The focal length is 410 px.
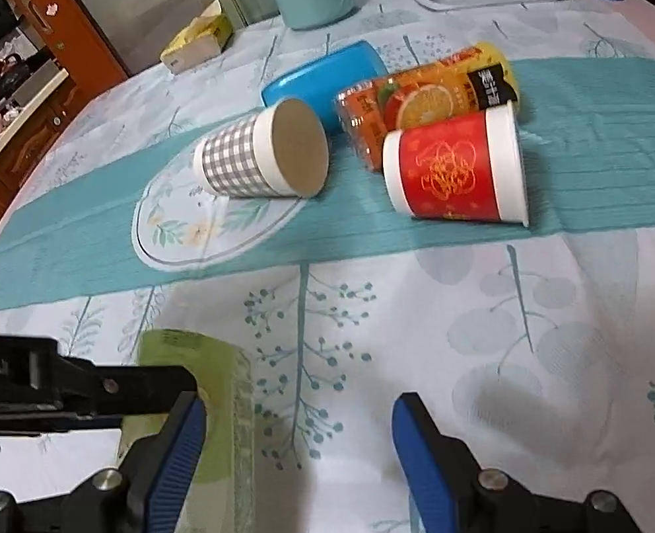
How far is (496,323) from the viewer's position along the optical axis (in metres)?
0.196

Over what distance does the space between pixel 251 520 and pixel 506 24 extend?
1.747 feet

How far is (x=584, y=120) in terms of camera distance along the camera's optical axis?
0.262m

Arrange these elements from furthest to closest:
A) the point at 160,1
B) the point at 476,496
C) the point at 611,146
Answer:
the point at 160,1
the point at 611,146
the point at 476,496

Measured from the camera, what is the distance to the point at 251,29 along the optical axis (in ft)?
2.091

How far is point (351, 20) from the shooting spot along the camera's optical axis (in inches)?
20.36

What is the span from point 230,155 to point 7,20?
2.519 meters

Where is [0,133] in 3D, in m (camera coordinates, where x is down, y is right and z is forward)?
(-0.566, -1.281, 1.153)

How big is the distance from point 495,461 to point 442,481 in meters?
0.101

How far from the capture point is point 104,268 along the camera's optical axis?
33.7 cm

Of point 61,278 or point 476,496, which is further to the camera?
point 61,278

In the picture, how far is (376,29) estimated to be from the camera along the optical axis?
1.525ft

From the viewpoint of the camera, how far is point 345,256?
25.3 centimetres

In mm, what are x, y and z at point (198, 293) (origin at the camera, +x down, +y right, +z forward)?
(18, -91, 275)

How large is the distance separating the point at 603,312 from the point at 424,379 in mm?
105

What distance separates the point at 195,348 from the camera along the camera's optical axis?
163mm

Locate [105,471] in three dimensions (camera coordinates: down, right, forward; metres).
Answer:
(0.045, -0.049, 0.072)

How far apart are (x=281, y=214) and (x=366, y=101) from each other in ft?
0.339

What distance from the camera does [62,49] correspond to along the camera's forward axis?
0.695 meters

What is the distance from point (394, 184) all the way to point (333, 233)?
63mm

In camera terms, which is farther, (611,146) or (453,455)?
(611,146)

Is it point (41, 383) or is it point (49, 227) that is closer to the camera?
point (41, 383)

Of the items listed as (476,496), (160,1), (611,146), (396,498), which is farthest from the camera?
(160,1)
